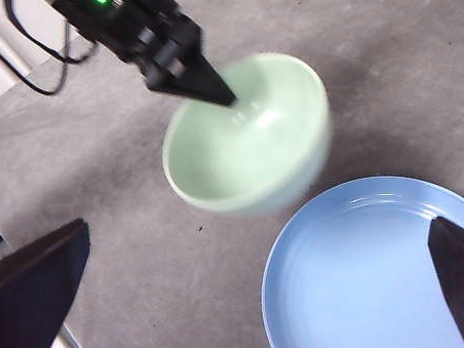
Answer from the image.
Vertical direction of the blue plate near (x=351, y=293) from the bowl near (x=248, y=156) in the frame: down
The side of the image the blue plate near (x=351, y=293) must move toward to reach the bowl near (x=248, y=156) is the left.
